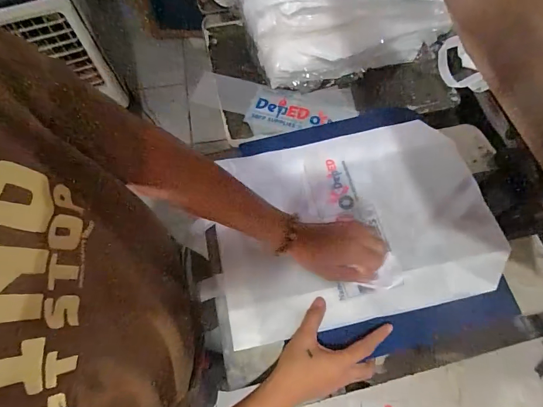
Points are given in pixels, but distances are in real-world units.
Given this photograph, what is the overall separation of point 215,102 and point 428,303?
0.593 metres

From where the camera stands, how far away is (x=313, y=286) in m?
0.499

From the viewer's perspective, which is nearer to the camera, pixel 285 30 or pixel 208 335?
pixel 208 335

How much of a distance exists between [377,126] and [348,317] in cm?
32.2

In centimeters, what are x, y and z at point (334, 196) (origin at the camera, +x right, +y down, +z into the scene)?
(10.4, -1.1, 56.1)

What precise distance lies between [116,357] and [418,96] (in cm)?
78.7

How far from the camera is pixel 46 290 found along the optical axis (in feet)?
0.778

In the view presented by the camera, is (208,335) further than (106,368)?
Yes

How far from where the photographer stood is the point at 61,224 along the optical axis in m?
0.257

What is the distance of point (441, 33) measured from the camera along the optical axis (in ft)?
2.670

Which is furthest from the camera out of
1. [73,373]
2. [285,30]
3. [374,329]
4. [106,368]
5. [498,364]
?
[285,30]

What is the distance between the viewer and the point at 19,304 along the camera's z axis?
21.8 cm

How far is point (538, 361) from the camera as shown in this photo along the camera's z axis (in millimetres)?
559

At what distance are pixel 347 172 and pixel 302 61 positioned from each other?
1.065 ft

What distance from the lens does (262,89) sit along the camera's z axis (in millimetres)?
806

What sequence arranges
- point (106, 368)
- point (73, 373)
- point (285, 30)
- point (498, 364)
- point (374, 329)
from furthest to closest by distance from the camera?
point (285, 30), point (498, 364), point (374, 329), point (106, 368), point (73, 373)

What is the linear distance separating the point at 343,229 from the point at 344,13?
19.71 inches

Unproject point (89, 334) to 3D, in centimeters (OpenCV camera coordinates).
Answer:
(-14.3, 10.3, 28.1)

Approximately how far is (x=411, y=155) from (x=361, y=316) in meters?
0.269

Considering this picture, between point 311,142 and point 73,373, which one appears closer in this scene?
point 73,373

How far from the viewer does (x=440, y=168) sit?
54.8 centimetres

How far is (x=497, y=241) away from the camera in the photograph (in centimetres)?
50.0

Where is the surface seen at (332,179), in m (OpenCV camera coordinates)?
(0.102, -0.040, 0.572)
